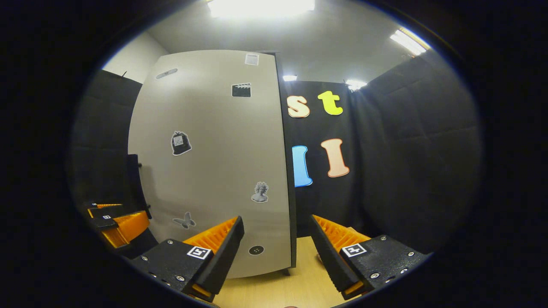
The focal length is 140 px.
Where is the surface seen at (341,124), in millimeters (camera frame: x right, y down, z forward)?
(537, -294, 973)

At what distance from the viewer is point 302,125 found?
98.8cm

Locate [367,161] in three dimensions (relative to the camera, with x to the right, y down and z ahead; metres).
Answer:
(0.678, 0.040, 0.828)

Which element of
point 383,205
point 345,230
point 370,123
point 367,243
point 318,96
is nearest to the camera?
point 367,243

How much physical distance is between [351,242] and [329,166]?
848 millimetres

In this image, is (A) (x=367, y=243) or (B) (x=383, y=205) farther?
(B) (x=383, y=205)

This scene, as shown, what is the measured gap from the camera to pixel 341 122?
979 mm

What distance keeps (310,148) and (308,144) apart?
34mm

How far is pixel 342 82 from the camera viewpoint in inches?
46.27

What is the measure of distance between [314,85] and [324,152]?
0.817m

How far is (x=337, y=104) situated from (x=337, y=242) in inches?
49.42

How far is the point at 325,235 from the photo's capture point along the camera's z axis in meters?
0.098

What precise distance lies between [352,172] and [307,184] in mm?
354

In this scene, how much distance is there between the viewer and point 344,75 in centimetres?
119.7

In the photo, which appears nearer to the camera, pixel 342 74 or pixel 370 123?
pixel 370 123

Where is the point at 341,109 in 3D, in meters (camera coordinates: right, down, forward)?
(0.577, -0.469, 1.026)

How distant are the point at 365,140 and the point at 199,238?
1.120 metres

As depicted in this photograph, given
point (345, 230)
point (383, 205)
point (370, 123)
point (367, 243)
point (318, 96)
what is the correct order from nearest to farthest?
point (367, 243) < point (345, 230) < point (383, 205) < point (370, 123) < point (318, 96)

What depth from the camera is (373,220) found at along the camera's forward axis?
685mm

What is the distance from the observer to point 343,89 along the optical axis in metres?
1.109

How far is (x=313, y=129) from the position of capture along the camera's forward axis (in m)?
0.970

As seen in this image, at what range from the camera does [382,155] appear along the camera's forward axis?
0.727 m

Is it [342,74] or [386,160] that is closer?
[386,160]
